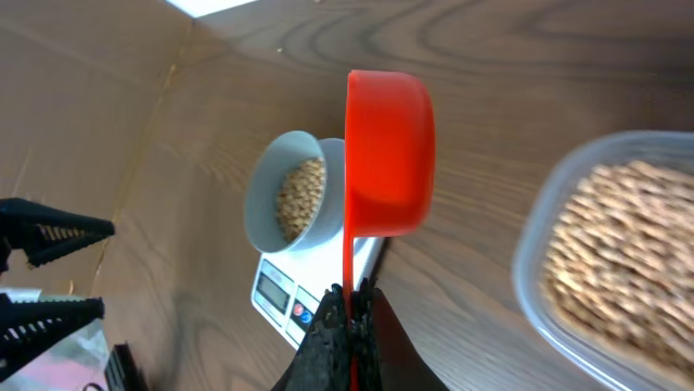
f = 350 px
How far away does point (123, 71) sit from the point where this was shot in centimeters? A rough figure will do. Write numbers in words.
Eighty-eight centimetres.
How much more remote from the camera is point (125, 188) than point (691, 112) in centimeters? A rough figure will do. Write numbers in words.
Seventy-four centimetres.
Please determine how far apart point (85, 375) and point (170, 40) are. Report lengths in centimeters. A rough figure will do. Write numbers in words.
Ninety-eight centimetres.
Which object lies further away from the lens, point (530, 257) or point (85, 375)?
Point (85, 375).
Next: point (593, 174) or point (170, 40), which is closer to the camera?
Point (593, 174).
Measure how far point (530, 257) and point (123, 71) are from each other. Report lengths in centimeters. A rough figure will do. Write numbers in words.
One hundred one centimetres.
